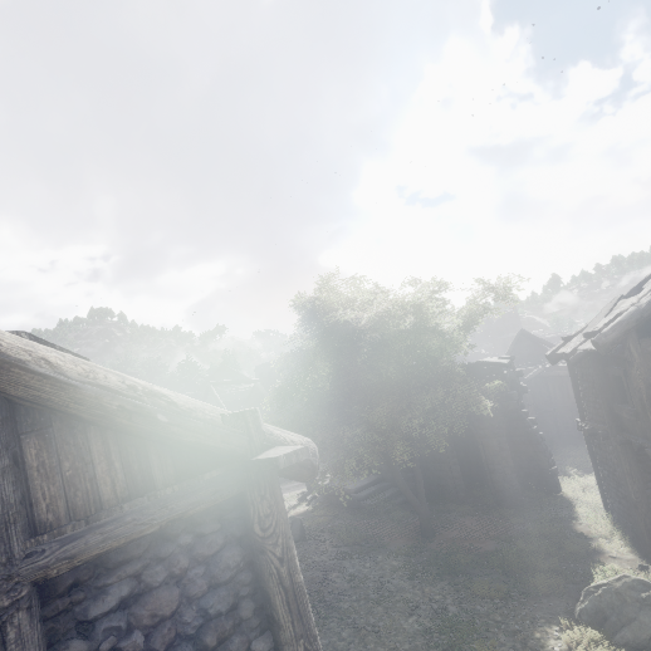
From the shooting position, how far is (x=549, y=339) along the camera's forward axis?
81179mm

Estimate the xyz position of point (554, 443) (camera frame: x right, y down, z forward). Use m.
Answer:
(17.02, 8.72, 31.02)

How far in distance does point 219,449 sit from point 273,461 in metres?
0.59

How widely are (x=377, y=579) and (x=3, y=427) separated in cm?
1401

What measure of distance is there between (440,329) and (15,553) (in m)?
12.5

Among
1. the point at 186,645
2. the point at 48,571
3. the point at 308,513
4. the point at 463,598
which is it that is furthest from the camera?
the point at 308,513

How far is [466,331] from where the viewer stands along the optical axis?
1648cm

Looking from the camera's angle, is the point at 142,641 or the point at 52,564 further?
the point at 142,641

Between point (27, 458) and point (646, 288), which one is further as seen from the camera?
point (646, 288)

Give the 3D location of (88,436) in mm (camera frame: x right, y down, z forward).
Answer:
(-2051, 959, 3460)

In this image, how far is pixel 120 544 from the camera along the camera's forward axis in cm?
335

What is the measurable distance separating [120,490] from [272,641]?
86.7 inches

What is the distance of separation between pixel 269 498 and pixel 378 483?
803 inches

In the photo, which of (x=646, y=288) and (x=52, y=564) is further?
(x=646, y=288)

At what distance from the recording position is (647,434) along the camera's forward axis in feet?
39.5

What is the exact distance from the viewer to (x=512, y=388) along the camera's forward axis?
869 inches

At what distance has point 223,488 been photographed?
13.6 feet

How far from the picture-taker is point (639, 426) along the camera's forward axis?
12465 mm

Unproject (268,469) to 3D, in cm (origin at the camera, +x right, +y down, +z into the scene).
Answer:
(-59, 146, 414)

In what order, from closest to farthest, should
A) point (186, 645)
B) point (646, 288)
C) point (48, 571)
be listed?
1. point (48, 571)
2. point (186, 645)
3. point (646, 288)

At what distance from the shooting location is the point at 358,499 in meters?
21.8

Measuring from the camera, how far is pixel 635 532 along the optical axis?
1398 cm

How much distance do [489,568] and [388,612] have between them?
3961 mm
